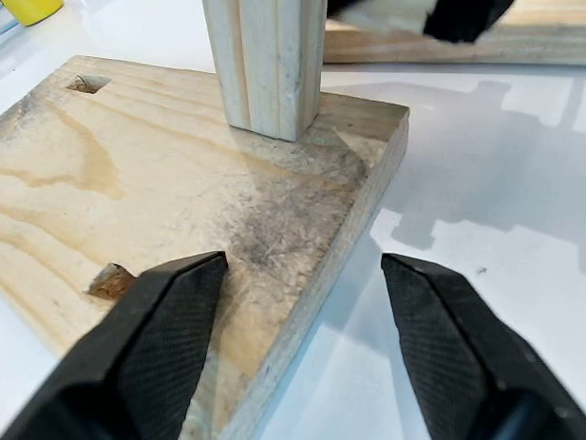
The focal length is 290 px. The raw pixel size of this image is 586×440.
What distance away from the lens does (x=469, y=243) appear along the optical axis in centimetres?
11.9

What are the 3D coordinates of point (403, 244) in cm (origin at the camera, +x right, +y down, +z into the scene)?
(4.9, 1.1, 12.6)

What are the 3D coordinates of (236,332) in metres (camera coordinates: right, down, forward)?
(-0.017, 0.034, 0.086)

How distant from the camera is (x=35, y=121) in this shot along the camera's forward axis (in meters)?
0.183

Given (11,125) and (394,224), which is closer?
(394,224)

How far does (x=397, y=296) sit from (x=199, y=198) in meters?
0.085

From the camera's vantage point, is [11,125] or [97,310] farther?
[11,125]

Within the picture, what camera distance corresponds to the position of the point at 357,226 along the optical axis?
0.404 ft

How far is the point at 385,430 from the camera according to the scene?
0.286ft

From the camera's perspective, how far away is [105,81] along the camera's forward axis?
0.649ft

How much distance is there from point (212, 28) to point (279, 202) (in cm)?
7.1

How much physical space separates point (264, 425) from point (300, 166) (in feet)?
0.320

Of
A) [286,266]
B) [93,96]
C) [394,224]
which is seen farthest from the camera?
[93,96]

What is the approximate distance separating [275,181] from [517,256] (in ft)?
0.330

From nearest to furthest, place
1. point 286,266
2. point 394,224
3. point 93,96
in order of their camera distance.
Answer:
point 286,266, point 394,224, point 93,96

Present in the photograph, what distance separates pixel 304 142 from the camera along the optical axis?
12.7cm

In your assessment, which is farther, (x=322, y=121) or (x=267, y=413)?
(x=322, y=121)

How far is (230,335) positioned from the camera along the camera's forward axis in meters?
0.086

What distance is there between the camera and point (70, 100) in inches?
7.42

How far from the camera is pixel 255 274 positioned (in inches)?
3.78

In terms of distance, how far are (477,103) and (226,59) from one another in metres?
0.137

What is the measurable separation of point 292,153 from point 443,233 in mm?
74

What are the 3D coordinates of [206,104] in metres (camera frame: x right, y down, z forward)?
(-0.045, -0.061, 0.158)
